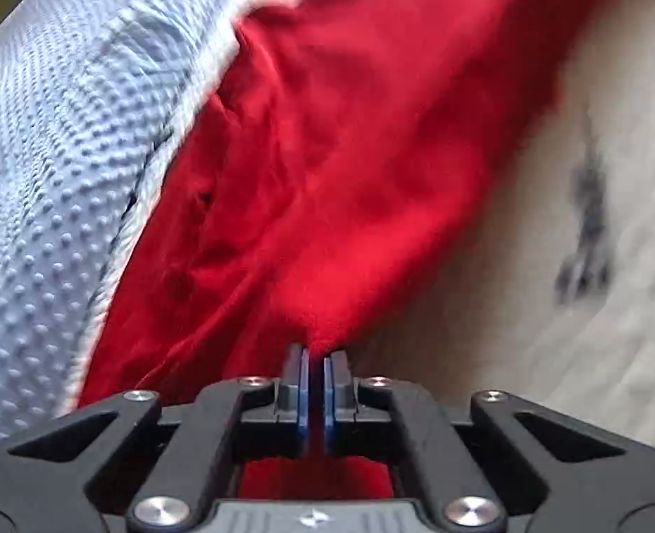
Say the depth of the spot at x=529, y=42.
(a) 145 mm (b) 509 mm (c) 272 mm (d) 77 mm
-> (c)
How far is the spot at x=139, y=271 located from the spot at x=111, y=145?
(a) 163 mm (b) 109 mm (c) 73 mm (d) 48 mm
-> (a)
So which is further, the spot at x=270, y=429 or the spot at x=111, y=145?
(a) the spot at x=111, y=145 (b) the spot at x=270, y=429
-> (a)
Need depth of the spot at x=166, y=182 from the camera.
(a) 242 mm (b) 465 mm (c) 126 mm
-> (b)
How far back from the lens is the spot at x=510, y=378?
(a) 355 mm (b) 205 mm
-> (b)
